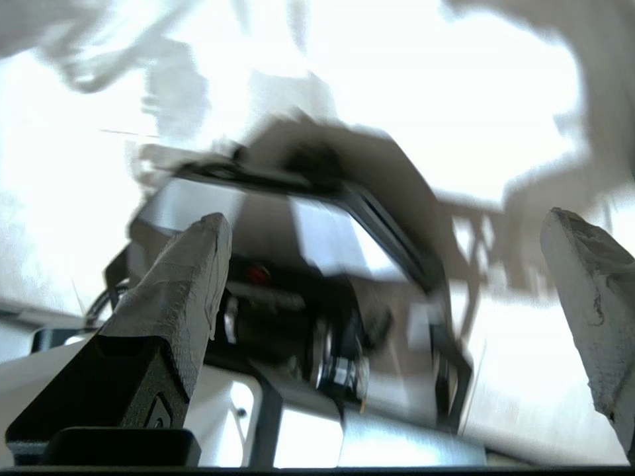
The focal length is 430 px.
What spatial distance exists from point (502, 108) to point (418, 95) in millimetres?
126

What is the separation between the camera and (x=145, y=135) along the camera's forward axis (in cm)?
86.8

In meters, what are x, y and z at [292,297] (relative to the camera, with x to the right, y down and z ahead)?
(-0.034, 0.078, 0.571)

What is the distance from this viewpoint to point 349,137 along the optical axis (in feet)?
2.339

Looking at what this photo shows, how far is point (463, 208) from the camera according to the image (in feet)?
2.272

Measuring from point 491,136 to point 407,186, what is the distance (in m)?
0.153

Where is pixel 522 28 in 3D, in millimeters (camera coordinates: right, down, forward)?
(278, -285, 559)

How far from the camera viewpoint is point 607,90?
55.0 cm

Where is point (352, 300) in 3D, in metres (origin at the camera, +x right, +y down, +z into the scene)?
(0.045, 0.079, 0.544)

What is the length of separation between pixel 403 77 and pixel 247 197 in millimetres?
313

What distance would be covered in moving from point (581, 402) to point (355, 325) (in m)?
0.530

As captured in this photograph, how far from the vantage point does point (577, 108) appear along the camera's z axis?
1.879ft

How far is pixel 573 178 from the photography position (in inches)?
24.10

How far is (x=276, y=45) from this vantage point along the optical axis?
0.696 m

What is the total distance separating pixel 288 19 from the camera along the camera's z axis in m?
0.670

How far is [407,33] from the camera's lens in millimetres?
614

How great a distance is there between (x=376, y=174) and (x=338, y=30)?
9.06 inches

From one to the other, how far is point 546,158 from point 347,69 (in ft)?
1.093
